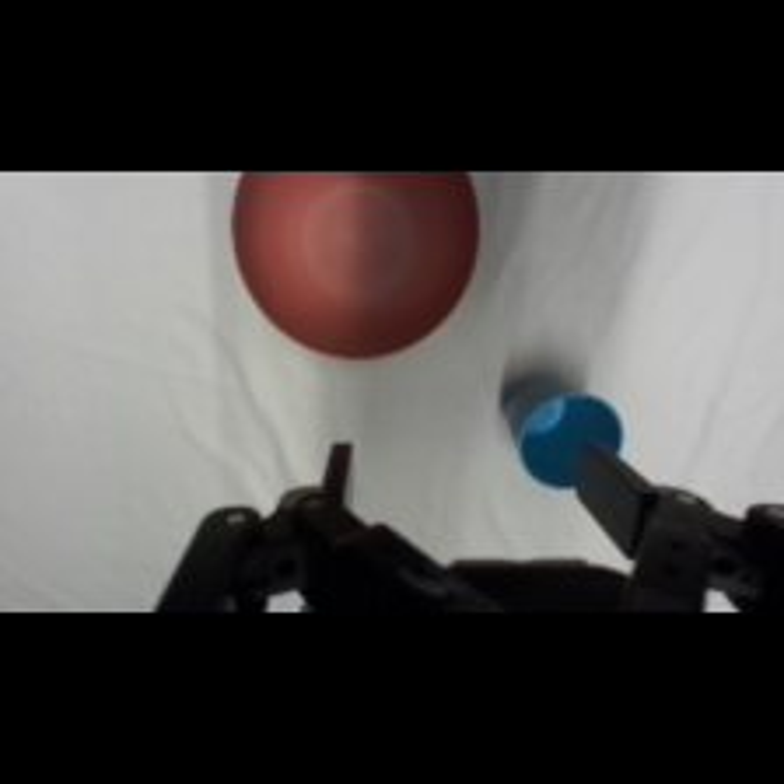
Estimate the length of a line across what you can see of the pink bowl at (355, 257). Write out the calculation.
Real size ~ 17.3 cm
Edge pixels: (239, 266), (470, 266)
Size in the image = 470 - 239 = 231 px
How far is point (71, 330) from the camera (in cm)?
38.0
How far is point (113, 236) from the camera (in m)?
0.36
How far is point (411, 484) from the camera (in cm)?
42.8
